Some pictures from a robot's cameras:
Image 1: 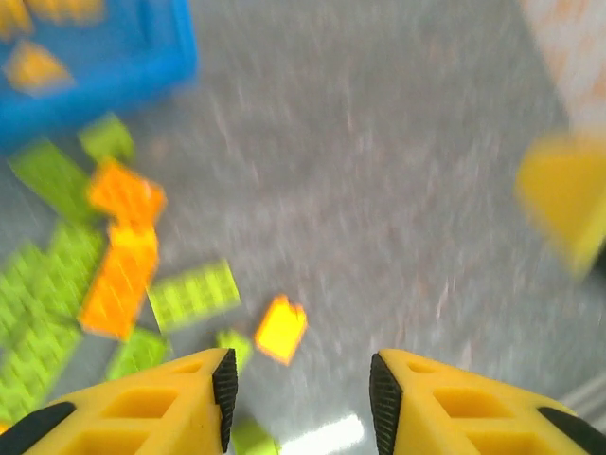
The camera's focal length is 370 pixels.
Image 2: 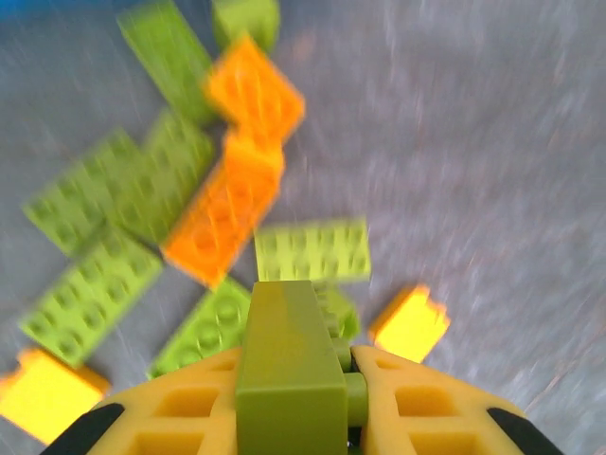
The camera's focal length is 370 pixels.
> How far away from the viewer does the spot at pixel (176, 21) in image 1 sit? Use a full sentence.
Looking through the camera, the spot at pixel (176, 21) in image 1 is about 10.4 inches away.
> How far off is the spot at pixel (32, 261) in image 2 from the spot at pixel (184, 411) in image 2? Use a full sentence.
Between the spot at pixel (184, 411) in image 2 and the spot at pixel (32, 261) in image 2, the distance is 6.7 inches.
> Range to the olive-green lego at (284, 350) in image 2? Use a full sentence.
The depth at the olive-green lego at (284, 350) in image 2 is 3.0 inches.
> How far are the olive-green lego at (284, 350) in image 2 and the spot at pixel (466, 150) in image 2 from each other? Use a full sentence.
In the real scene, the olive-green lego at (284, 350) in image 2 and the spot at pixel (466, 150) in image 2 are separated by 8.9 inches, point to point.
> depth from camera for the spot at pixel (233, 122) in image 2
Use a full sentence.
From the look of it, the spot at pixel (233, 122) in image 2 is 7.8 inches from the camera.
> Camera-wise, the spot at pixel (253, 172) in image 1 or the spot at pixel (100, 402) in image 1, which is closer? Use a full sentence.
Comparing the spot at pixel (253, 172) in image 1 with the spot at pixel (100, 402) in image 1, the nearer to the camera is the spot at pixel (100, 402) in image 1.
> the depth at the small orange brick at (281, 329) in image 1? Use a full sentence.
From the lens, the small orange brick at (281, 329) in image 1 is about 12.0 inches away.
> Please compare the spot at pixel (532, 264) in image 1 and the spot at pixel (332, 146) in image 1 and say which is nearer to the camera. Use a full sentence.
Looking at the spot at pixel (532, 264) in image 1 and the spot at pixel (332, 146) in image 1, the camera sits closer to the spot at pixel (332, 146) in image 1.
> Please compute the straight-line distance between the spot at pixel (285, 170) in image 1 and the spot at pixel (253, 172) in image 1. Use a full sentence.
The real-world distance between the spot at pixel (285, 170) in image 1 and the spot at pixel (253, 172) in image 1 is approximately 1.3 inches.
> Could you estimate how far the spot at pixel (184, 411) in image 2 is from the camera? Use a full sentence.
The distance from the camera to the spot at pixel (184, 411) in image 2 is 2.7 inches.
